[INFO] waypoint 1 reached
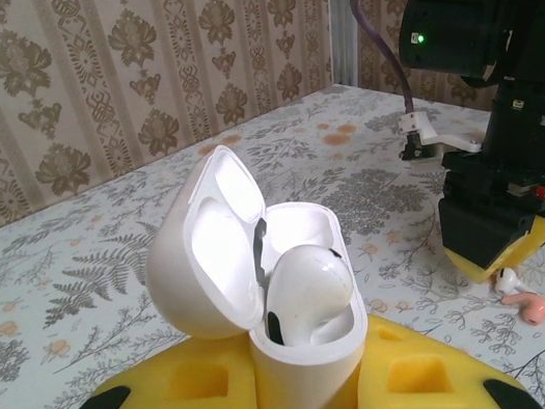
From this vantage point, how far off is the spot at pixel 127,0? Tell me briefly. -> Looks like 52.8 cm.
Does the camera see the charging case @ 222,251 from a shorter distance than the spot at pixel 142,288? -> yes
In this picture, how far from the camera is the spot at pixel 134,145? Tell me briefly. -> About 60.1 cm.
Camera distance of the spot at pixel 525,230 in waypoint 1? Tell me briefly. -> Roughly 26.0 cm.
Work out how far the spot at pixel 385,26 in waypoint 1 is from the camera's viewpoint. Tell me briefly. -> Around 74.2 cm.
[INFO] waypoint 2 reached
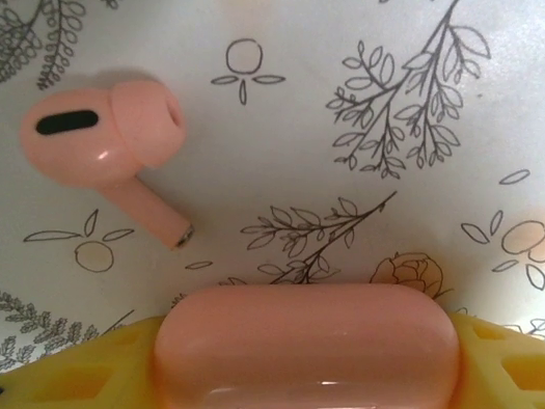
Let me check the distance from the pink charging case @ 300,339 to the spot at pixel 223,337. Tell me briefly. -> They're about 1.3 cm apart.
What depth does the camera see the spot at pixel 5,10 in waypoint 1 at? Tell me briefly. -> About 44.9 cm from the camera.
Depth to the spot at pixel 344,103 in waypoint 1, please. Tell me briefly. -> 70.9 cm or so.
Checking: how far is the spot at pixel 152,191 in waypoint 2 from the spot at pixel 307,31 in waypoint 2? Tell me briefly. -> Close to 3.8 cm.
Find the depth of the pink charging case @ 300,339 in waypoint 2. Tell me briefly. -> About 7.0 cm from the camera.
